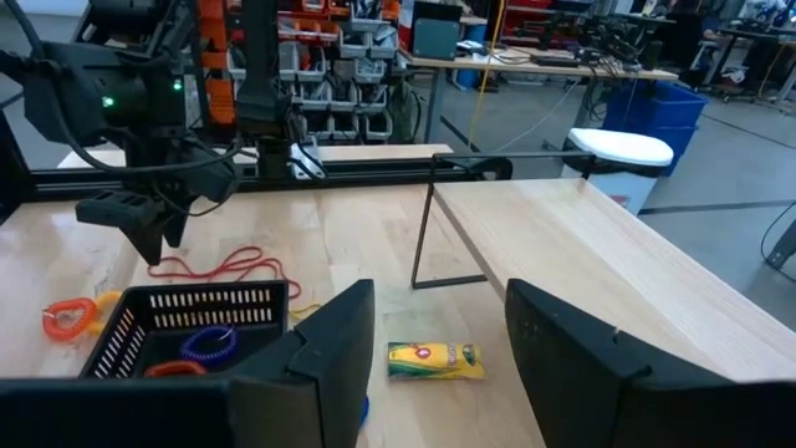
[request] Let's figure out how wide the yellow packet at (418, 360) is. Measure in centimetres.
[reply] About 3cm.
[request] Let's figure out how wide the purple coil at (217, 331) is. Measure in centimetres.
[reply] About 5cm.
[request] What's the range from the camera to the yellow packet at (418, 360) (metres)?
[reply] It's roughly 0.40m from the lens.
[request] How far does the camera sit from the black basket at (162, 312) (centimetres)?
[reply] 41cm or so.
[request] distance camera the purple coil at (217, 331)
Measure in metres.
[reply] It's roughly 0.41m from the lens.
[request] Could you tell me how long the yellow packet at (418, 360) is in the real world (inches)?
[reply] Best guess, 4in.
